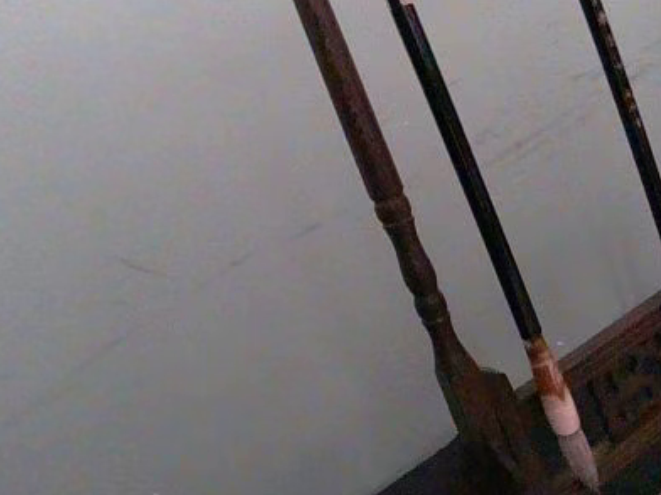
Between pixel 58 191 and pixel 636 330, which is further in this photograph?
pixel 58 191

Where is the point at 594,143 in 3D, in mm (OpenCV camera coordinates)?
(182, -71, 444)

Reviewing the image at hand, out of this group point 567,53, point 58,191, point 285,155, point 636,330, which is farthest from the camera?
point 567,53

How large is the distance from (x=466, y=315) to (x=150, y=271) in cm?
20.3

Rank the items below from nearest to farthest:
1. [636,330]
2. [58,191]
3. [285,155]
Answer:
[636,330], [58,191], [285,155]

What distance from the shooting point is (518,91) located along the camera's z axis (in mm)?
417

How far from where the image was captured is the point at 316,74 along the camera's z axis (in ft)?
1.233

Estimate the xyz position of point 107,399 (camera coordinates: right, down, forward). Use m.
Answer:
(-0.123, 0.084, 0.381)

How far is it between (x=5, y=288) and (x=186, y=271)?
0.090m

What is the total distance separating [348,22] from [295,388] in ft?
0.723

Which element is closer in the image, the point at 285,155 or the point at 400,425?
the point at 285,155

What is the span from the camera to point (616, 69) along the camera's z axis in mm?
257

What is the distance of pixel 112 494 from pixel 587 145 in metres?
0.369

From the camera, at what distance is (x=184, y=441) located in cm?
40.0

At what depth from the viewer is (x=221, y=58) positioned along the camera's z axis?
1.175 ft

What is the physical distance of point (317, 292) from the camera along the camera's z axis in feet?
1.332

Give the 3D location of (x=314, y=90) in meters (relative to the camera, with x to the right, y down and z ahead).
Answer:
(-0.009, -0.091, 0.378)

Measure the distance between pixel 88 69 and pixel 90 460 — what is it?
0.214 m

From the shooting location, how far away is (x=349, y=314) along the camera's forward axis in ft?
1.362

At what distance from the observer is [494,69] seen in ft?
1.341

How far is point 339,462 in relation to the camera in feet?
1.420

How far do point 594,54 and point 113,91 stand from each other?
12.01 inches

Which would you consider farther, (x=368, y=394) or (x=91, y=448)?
(x=368, y=394)
